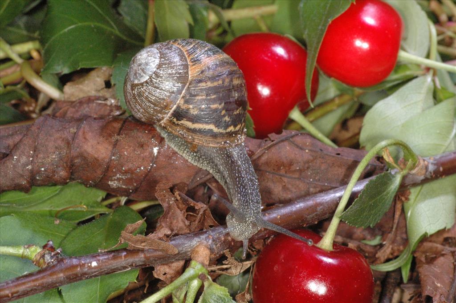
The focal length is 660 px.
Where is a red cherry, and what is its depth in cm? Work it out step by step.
Location: (271, 77)
Edges: (261, 33), (281, 130)
Span in the image = sqrt((281 - 261)^2 + (130 - 33)^2) = 99 px
True span ≈ 2.3 cm
Depth = focal length * true span / span in the image = 660 * 2.3 / 99 = 15.3 cm
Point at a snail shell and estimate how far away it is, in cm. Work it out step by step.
Location: (189, 92)
Edges: (132, 62), (245, 120)
Span in the image = sqrt((245 - 132)^2 + (120 - 62)^2) = 127 px
True span ≈ 2.6 cm
Depth = focal length * true span / span in the image = 660 * 2.6 / 127 = 13.5 cm
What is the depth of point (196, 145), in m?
0.140
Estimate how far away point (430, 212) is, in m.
0.143
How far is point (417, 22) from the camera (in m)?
0.158
